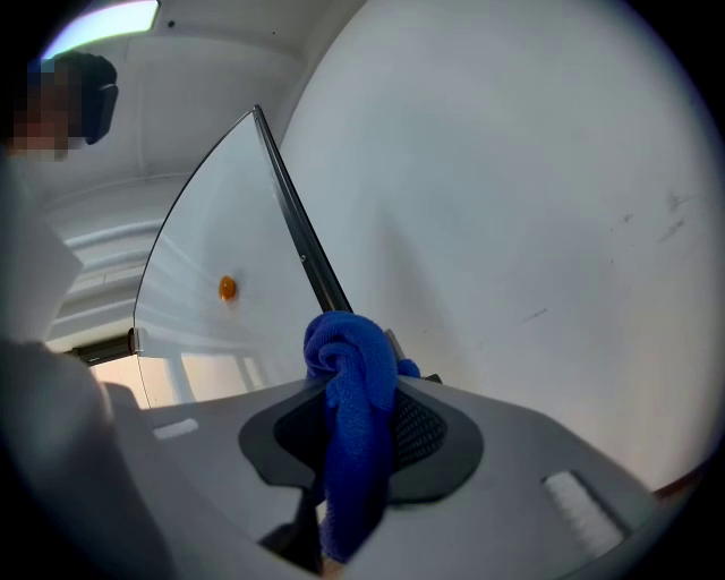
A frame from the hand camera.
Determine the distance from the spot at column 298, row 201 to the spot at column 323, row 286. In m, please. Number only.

0.105

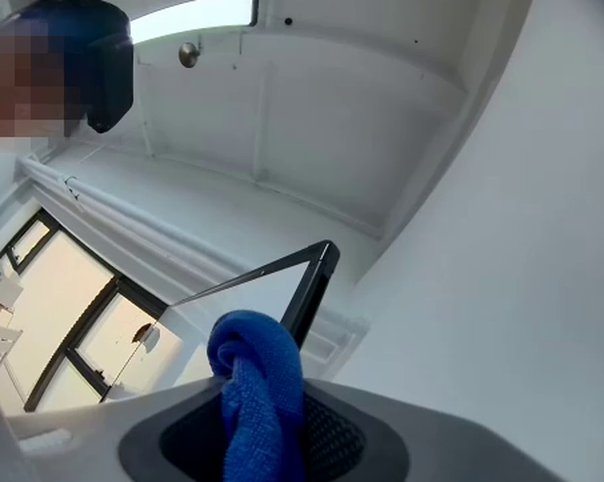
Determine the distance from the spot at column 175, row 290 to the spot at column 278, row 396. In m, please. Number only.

1.650

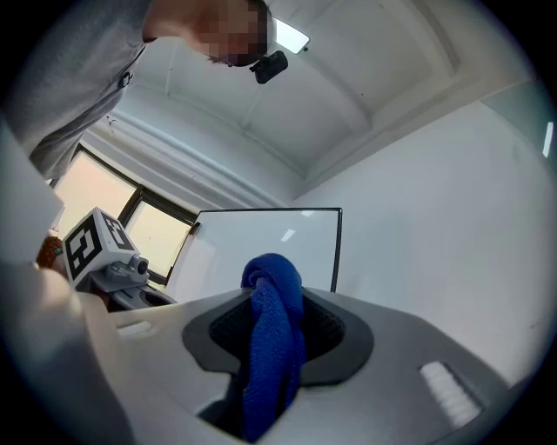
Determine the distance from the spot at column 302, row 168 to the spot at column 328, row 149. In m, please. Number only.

0.591

